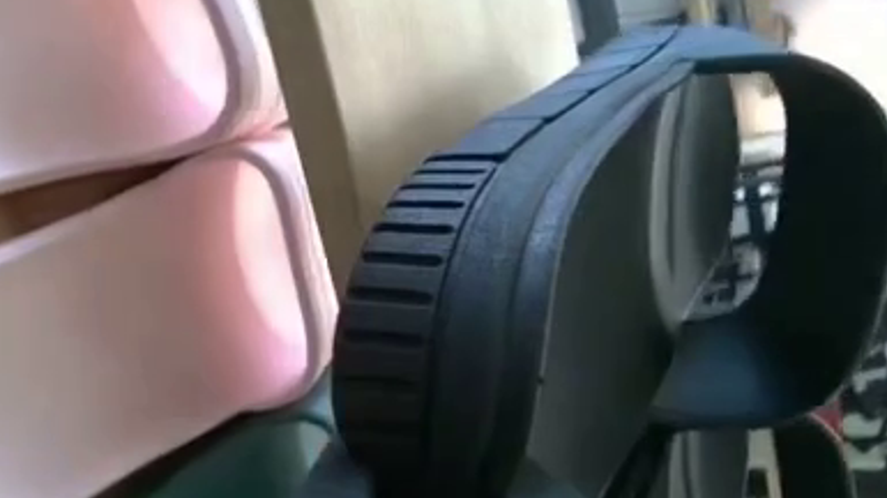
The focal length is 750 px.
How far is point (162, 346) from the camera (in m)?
0.25
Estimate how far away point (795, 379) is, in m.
0.20
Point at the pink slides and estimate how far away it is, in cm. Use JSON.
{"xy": [70, 342], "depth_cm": 22.3}
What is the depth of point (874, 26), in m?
3.27
